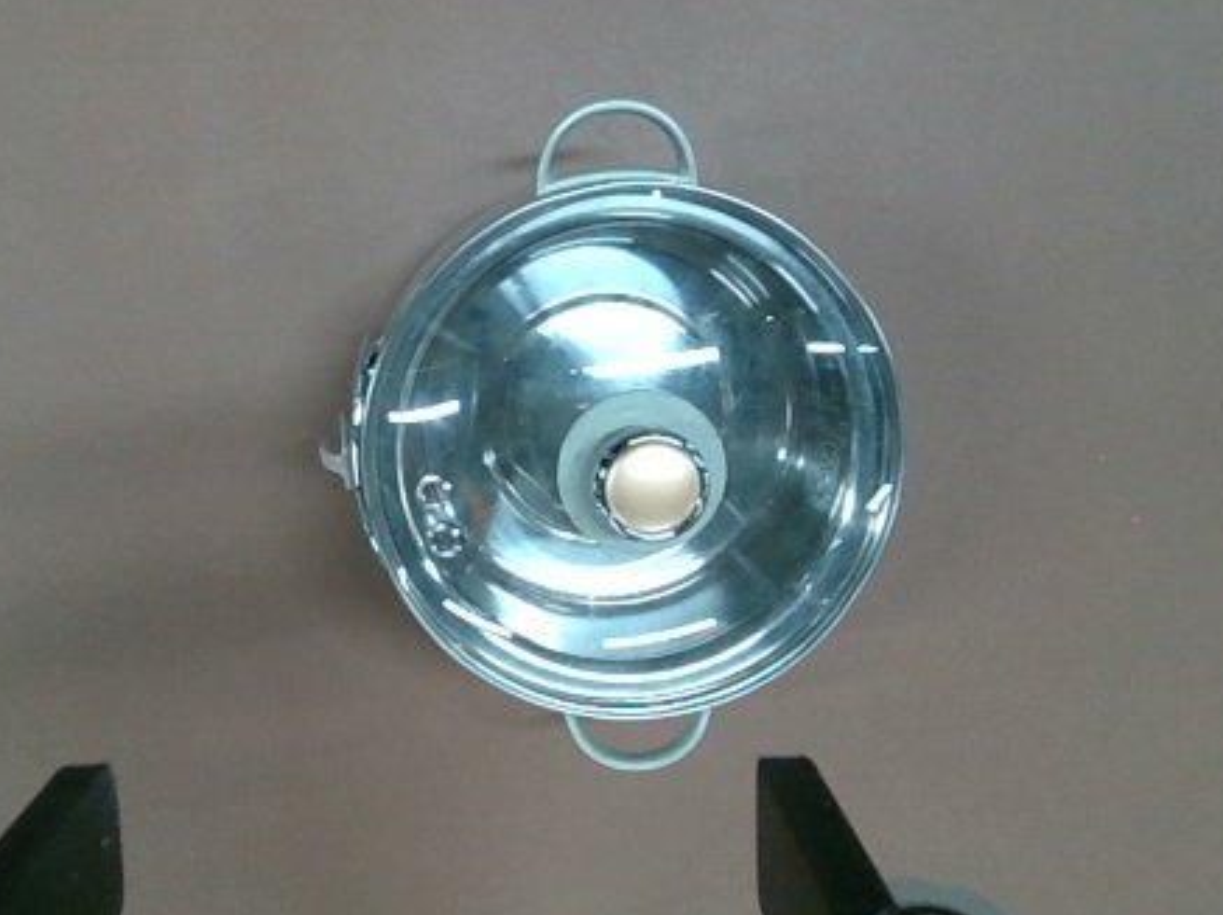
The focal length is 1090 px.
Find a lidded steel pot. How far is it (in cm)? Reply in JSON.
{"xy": [631, 449], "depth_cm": 43.9}
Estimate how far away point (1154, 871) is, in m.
0.664
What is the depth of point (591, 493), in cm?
45.8
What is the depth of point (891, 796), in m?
0.651
